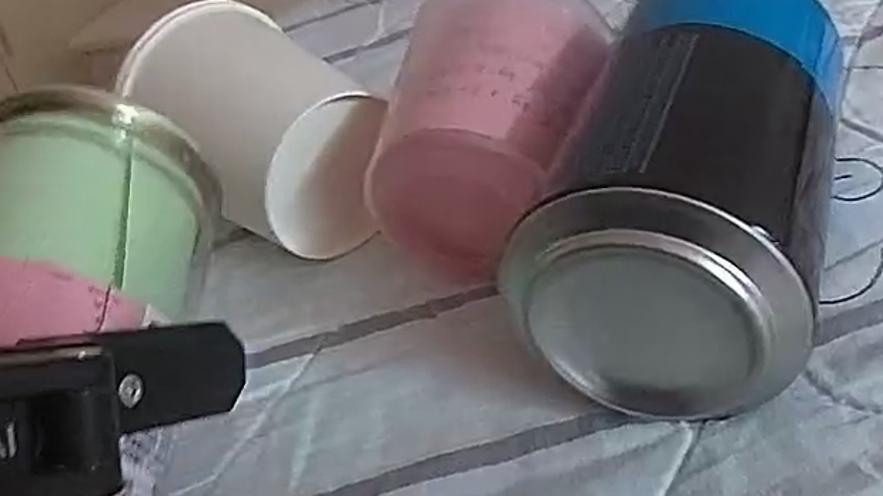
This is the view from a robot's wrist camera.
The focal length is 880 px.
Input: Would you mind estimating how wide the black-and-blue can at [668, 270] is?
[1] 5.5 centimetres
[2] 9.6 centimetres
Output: 1
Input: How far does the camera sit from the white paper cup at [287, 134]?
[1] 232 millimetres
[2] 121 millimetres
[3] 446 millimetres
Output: 1
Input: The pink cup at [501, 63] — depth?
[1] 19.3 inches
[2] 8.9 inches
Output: 2
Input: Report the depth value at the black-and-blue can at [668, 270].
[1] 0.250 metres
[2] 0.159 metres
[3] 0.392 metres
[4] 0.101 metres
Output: 2
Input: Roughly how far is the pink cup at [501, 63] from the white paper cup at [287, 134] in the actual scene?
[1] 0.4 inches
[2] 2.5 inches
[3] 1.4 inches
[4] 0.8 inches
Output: 2
